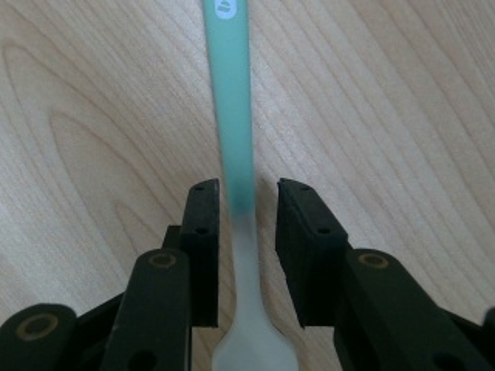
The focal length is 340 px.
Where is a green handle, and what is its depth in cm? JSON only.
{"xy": [234, 138], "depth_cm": 11.9}
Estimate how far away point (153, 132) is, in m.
0.12
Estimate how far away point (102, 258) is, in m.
0.13
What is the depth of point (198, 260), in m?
0.07
